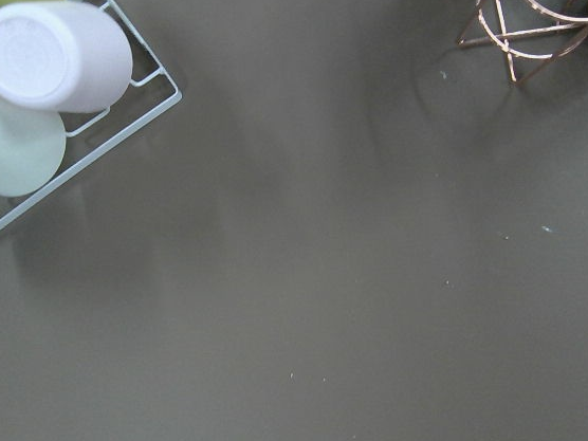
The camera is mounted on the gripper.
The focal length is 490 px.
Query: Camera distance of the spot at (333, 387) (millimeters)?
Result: Looks like 405 millimeters.
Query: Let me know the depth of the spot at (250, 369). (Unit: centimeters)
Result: It's about 40.8 centimeters away.
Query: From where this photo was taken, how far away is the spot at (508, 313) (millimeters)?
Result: Somewhere near 405 millimeters.
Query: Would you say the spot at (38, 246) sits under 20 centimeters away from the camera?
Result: No.
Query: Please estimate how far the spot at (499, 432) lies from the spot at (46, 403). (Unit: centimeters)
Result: Around 37.7 centimeters.
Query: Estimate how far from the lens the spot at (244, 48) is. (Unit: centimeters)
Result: It's about 42.8 centimeters away.
